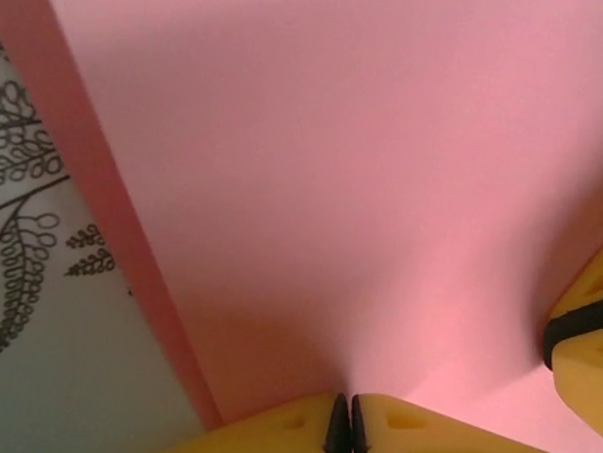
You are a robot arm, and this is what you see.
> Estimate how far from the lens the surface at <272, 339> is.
about 8.3 cm
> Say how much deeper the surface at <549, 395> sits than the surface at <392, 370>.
about 2.6 cm
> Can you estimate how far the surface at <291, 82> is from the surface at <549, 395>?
about 9.7 cm
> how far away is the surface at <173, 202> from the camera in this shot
about 7.1 cm
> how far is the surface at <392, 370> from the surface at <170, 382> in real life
about 4.0 cm
